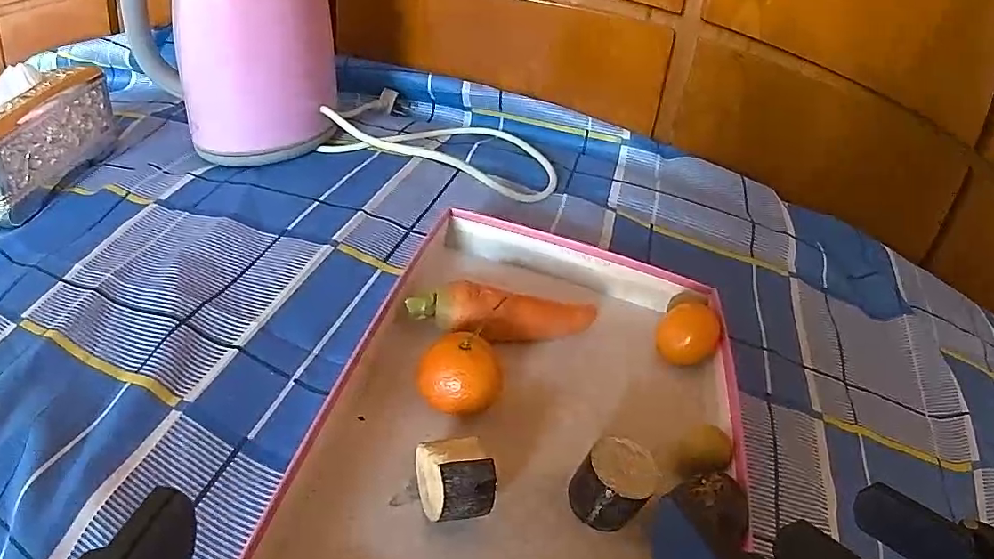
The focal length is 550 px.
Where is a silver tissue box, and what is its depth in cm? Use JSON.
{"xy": [4, 157], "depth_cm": 34.6}
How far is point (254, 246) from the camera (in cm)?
35.6
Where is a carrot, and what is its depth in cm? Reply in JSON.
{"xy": [463, 306], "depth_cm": 27.6}
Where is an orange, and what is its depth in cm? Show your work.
Pixel: (458, 375)
Endpoints: (416, 373), (502, 373)
Apparent span = 502 − 416 = 86 px
Physical span ≈ 3.9 cm
Depth = focal length × physical span / apparent span = 550 × 3.9 / 86 = 24.9 cm
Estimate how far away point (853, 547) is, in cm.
20.7
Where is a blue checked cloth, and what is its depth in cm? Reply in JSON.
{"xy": [4, 391], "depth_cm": 24.3}
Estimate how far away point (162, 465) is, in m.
0.224
